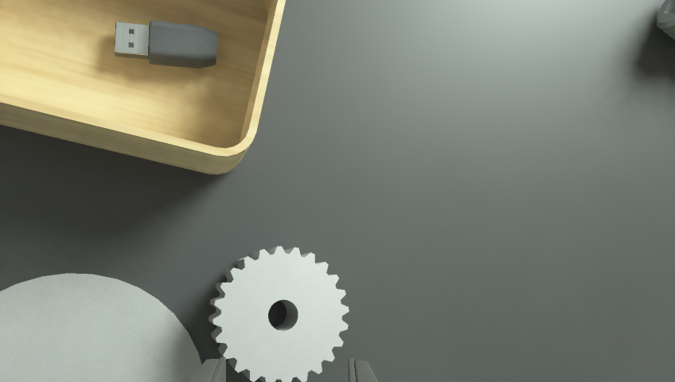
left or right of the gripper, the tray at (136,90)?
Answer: Left.
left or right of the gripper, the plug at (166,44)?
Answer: Left.
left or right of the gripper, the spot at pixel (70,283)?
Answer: Left.
